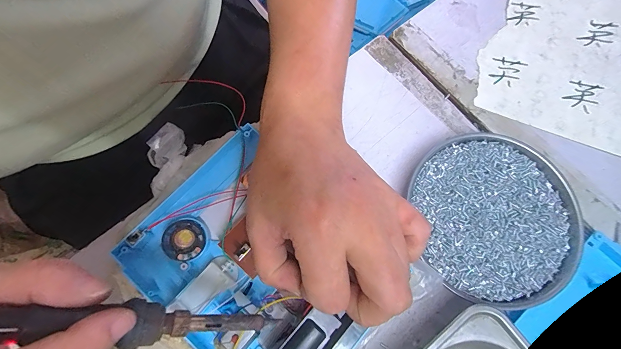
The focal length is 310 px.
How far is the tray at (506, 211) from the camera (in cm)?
25.1
